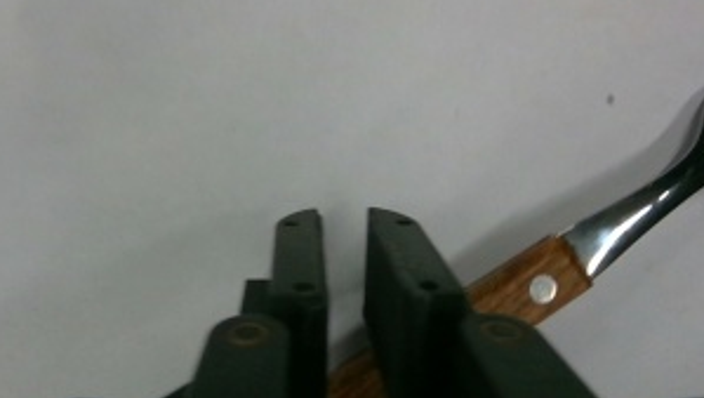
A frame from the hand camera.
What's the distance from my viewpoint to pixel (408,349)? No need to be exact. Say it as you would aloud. seventy-five millimetres
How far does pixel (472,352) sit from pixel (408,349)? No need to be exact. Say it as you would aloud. eleven millimetres
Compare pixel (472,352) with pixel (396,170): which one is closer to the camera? pixel (472,352)
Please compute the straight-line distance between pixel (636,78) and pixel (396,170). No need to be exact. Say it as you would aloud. sixty-two millimetres
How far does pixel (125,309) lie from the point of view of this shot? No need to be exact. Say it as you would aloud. one hundred eight millimetres
